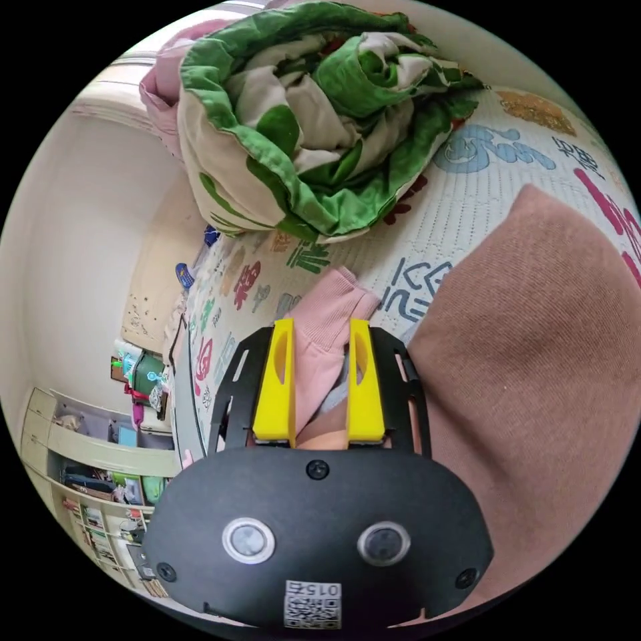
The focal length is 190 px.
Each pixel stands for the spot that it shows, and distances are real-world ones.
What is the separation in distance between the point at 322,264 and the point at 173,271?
2.38 meters

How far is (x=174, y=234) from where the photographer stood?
165.0 cm

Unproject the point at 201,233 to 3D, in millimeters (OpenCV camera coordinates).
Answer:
(-1393, -1074, 1793)

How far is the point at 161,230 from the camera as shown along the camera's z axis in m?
1.56

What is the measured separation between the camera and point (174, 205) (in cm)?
152.5

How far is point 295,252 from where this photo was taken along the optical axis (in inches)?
14.20

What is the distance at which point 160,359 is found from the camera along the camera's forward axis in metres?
2.07

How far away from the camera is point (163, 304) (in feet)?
6.08

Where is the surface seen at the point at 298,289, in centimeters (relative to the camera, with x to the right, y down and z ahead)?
(-4.1, -6.2, 31.7)

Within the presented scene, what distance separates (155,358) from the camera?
2007 mm

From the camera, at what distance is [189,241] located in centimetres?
176.1

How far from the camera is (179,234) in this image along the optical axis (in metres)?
1.68

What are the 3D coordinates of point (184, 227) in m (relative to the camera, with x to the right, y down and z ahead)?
(-1.589, -1.140, 1.679)
